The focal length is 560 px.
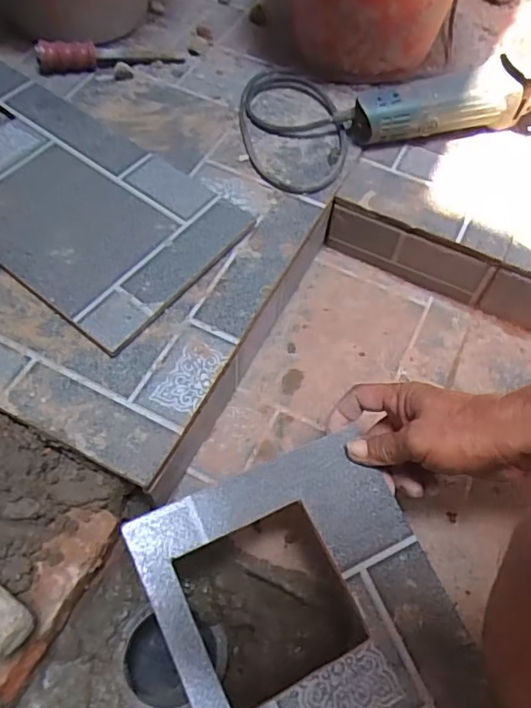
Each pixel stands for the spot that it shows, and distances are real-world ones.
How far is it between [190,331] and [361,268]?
0.807 ft

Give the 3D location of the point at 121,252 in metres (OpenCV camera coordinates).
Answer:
(-0.146, -0.102, 0.562)

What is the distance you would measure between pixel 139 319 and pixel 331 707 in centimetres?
34.6

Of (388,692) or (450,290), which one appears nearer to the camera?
(388,692)

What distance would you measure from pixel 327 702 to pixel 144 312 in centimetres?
34.8

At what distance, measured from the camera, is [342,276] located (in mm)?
659

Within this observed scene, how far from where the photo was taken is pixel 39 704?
0.446m

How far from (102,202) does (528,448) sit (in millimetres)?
469

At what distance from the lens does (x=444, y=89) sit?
24.97 inches

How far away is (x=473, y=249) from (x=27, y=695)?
0.576 metres

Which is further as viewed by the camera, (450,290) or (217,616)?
(450,290)

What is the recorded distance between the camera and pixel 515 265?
576mm

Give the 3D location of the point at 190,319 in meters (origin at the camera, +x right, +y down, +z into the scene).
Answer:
(-0.072, -0.033, 0.532)

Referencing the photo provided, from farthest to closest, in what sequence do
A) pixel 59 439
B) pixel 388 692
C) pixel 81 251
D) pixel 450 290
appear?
pixel 450 290 → pixel 81 251 → pixel 59 439 → pixel 388 692

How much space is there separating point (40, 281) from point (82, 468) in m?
0.188

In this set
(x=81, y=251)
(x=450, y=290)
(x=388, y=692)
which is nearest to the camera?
(x=388, y=692)

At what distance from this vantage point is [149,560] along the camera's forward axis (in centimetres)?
39.9

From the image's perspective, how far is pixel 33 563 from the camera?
1.477ft

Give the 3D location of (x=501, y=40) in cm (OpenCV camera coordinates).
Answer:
(33.2, -44.1, 78.1)

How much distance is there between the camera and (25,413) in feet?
1.579

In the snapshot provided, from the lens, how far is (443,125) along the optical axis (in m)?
0.644

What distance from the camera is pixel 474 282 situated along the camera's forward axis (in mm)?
608

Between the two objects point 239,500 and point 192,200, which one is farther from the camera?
point 192,200
